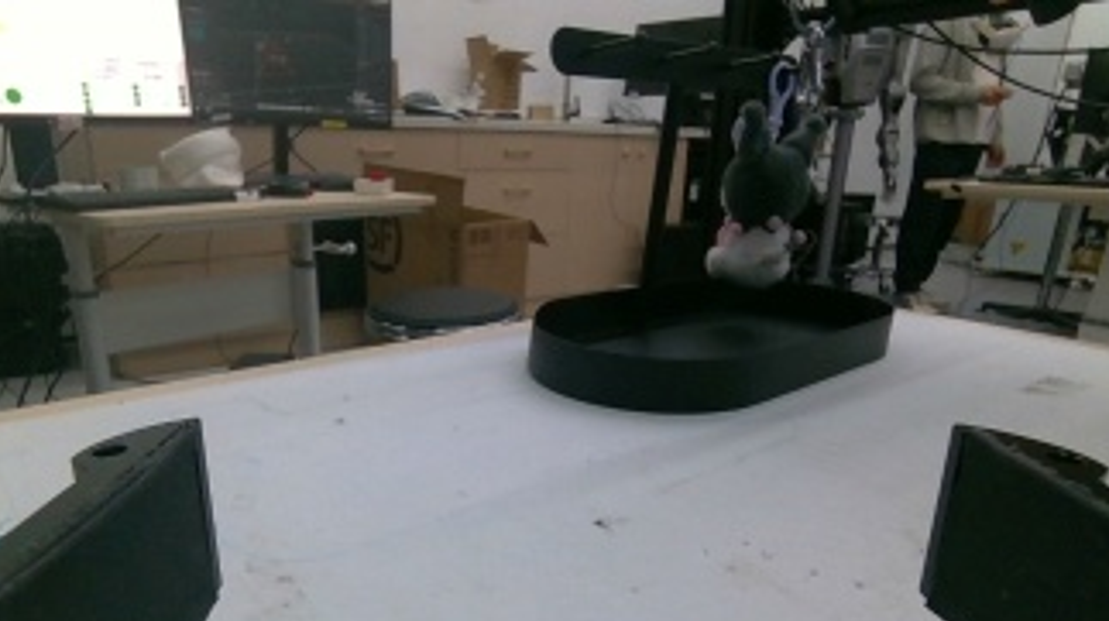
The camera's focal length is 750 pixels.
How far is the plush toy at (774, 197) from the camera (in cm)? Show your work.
Actual size: about 6.1 cm
Edge pixels: (721, 187), (805, 203)
Size in the image = sqrt((805 - 721)^2 + (203 - 187)^2) = 86 px
Depth = focal length * actual size / size in the image = 750 * 6.1 / 86 = 53.2 cm
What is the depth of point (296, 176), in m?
1.930
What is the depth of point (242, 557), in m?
0.251
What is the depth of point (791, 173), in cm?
53.0
